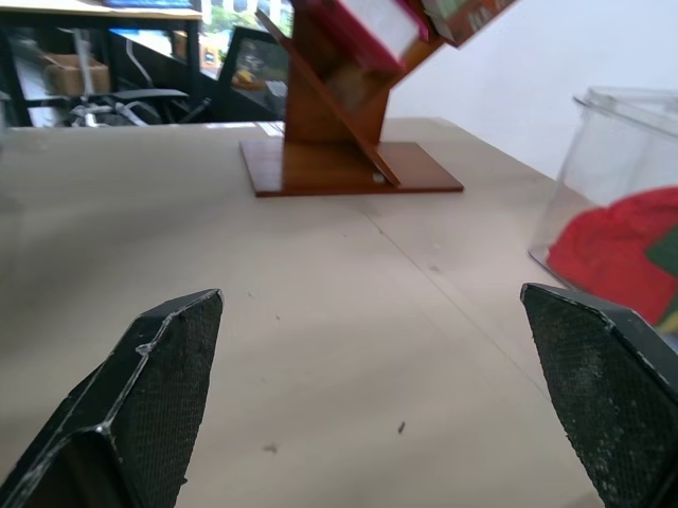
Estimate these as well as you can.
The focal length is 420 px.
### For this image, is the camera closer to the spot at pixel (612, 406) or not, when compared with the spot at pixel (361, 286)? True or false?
true

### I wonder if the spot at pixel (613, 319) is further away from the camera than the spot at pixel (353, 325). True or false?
false

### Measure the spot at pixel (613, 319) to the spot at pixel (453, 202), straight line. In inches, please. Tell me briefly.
Close to 19.6 inches.

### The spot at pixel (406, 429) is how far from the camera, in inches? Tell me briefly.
Looks like 10.7 inches.

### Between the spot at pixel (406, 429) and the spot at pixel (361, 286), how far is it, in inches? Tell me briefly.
They're about 5.7 inches apart.

